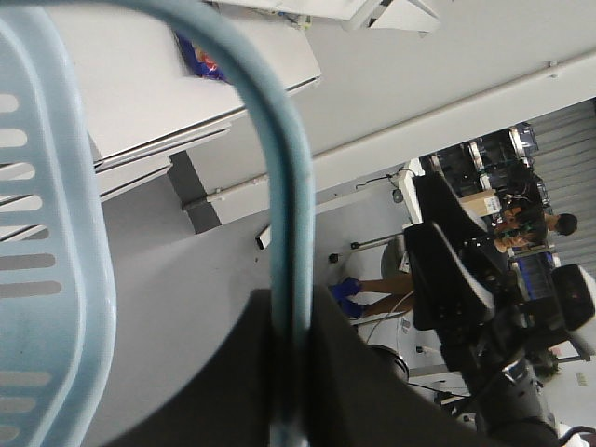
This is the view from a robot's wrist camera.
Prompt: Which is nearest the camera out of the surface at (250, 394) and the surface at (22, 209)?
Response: Looks like the surface at (250, 394).

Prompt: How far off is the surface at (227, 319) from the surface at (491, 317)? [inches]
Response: About 57.1 inches, straight-line.

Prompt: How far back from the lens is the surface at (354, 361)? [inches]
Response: 3.4 inches.

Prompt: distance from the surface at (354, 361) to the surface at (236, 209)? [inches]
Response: It's about 58.8 inches.

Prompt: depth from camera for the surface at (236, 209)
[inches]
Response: 61.7 inches or so.

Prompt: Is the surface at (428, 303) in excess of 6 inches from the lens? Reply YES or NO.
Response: YES

